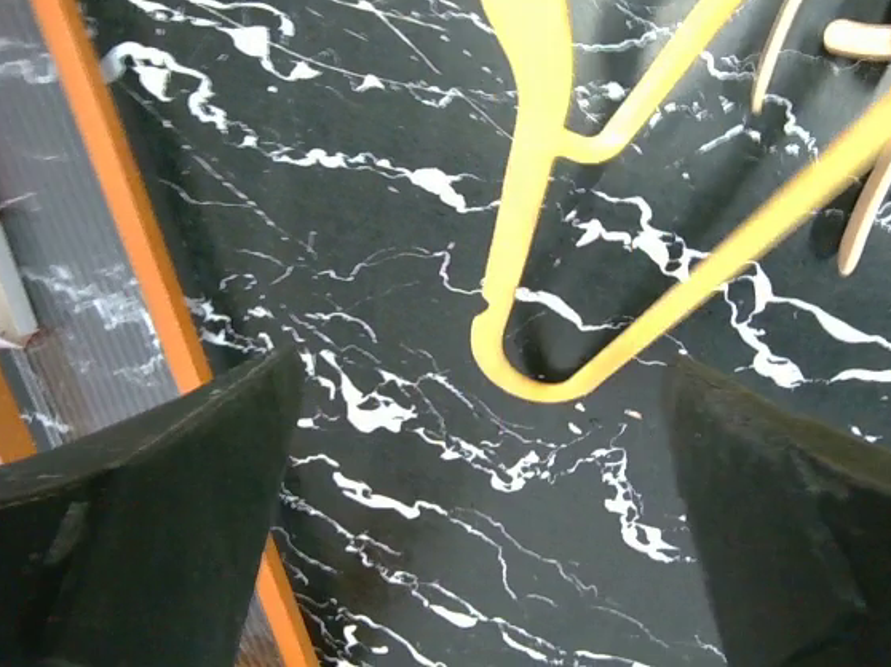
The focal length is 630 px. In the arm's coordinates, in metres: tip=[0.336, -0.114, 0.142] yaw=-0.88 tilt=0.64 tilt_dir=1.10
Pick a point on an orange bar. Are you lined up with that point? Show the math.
Orange bar: pixel (104, 149)
Going straight down, the gripper lands at: (568, 248)
Error right in the picture ≈ -0.223 m
Error up in the picture ≈ 0.038 m
Picture right, in the arm's axes = (cos(yaw), sin(yaw)) = (cos(-0.88), sin(-0.88)) = (0.637, -0.771)
Picture up, in the arm's axes = (-sin(yaw), cos(yaw)) = (0.771, 0.637)
Move = error right * picture right + error up * picture up = -0.223 * (0.637, -0.771) + 0.038 * (0.771, 0.637) = (-0.113, 0.196) m
Goal = tip + move = (0.336, -0.114) + (-0.113, 0.196) = (0.223, 0.082) m
Distance to move = sqrt((-0.113)^2 + 0.196^2) = 0.226 m
Lined up (within 0.02 m)? 0.226 >= 0.02, so no
